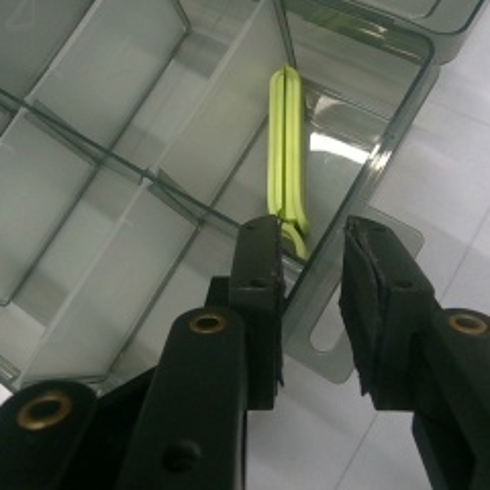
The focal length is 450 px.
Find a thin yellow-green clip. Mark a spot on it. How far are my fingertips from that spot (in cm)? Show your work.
Where the fingertips would meet: at (311, 270), depth ≈ 11.2 cm
Thin yellow-green clip: at (284, 86), depth ≈ 14.5 cm
Ahead = object depth - fingertip depth = 14.5 - 11.2 = 3.3 cm
Right of the fingertips ≈ -0.6 cm
Down from the fingertips ≈ -5.8 cm
Straight-line distance = √(ahead² + right² + down²) = √(3.3² + (-0.6)² + (-5.8)²) = 6.7 cm
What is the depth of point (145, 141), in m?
0.166
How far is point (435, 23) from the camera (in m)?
0.117
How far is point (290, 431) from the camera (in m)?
0.134
